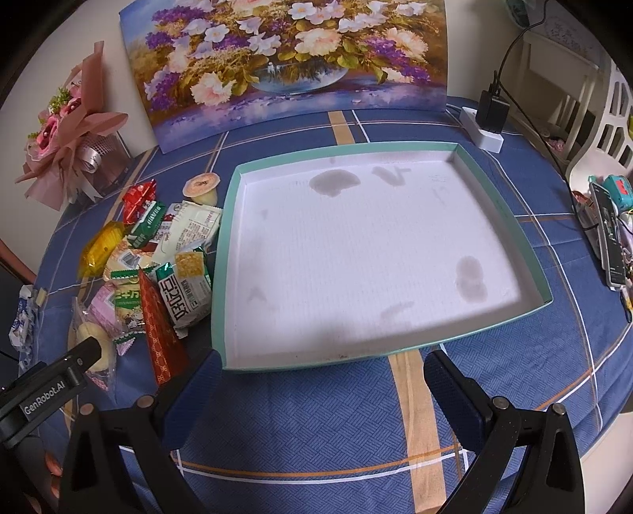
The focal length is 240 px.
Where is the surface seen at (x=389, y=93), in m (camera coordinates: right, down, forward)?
(0.125, -0.335, 0.336)

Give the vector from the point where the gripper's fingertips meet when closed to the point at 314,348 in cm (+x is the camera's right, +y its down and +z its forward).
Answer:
(-0.5, 1.8, 5.3)

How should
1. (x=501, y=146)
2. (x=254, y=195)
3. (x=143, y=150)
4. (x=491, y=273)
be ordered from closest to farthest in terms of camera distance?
(x=491, y=273), (x=254, y=195), (x=501, y=146), (x=143, y=150)

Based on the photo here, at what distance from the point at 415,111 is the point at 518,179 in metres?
0.228

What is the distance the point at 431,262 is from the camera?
8.07 inches

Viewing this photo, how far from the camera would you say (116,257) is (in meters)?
0.212

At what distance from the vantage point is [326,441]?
14.8 cm

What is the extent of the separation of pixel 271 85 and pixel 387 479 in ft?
1.759

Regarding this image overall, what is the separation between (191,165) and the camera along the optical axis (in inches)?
13.25

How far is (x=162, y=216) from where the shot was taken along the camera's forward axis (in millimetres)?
237

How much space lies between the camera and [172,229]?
216 millimetres

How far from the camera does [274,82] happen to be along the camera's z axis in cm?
31.5

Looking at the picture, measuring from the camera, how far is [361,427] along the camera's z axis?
0.495ft

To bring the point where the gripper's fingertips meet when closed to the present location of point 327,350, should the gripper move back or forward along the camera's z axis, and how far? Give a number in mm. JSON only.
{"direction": "forward", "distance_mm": 51}

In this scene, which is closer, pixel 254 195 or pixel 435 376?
pixel 435 376

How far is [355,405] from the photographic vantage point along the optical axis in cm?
15.9

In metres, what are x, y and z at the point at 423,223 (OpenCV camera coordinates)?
(0.104, -0.055, 0.225)

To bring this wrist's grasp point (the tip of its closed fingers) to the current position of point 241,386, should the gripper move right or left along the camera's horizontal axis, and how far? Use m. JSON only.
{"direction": "left", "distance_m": 0.063}

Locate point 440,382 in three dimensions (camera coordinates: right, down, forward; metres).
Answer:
(0.050, 0.043, 0.086)

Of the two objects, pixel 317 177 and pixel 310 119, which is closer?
pixel 317 177

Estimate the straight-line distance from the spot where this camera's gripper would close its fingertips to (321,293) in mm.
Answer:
77

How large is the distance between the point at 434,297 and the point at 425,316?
0.064ft

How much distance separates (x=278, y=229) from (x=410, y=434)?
0.714ft

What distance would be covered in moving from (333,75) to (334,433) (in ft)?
1.605

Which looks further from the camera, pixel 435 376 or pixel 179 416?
pixel 435 376

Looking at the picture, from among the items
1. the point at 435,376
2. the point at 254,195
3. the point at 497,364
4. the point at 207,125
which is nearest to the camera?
the point at 435,376

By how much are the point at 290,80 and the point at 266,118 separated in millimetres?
87
